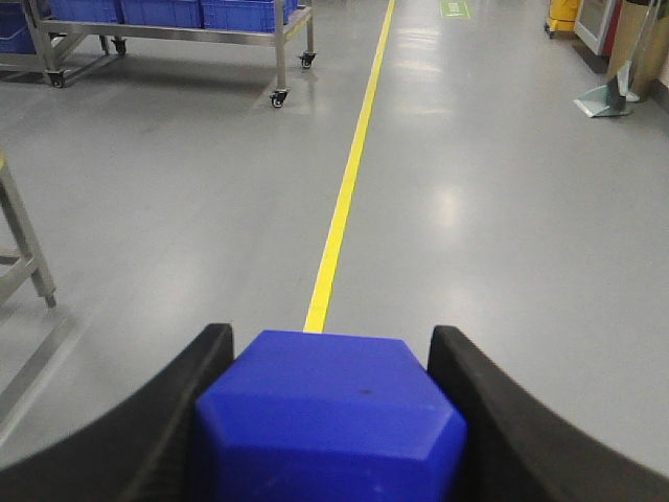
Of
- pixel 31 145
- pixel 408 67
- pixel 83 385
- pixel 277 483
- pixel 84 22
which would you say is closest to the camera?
pixel 277 483

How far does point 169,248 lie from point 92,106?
1.488 m

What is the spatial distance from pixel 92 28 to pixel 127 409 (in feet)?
10.850

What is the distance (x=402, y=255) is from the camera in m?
1.816

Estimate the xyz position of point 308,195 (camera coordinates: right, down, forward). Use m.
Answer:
(-0.104, -0.161, 2.141)

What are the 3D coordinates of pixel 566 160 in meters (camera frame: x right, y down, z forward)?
(1.079, -0.341, 2.425)

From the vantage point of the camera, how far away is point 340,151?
8.114 feet

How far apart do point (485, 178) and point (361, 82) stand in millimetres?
1313

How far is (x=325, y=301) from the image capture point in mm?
1619

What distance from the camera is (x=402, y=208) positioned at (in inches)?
81.45

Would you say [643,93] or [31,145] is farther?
[643,93]

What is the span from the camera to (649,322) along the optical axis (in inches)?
61.62

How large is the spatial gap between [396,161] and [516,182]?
0.535 m

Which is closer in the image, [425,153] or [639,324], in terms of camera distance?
[639,324]

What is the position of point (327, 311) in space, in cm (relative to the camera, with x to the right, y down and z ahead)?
(-1.9, 23.7, 158.4)

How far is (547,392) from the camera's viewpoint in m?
1.349

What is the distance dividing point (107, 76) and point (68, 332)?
2267mm

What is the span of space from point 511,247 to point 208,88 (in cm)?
210.4

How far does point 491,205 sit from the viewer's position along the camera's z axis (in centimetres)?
209.2

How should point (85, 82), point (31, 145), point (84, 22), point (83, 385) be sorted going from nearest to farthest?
point (83, 385), point (31, 145), point (84, 22), point (85, 82)

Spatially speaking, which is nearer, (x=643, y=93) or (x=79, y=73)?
(x=643, y=93)

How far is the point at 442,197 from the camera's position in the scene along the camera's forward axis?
2139 millimetres

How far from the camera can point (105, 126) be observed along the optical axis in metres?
2.671
